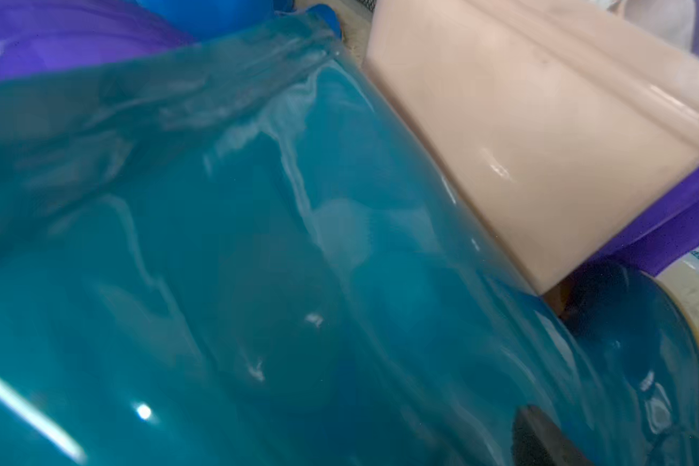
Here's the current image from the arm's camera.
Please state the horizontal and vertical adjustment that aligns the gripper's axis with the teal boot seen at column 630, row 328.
right 139mm, then down 52mm
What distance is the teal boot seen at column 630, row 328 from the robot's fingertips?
178mm
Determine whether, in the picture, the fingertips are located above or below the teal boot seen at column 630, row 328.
below
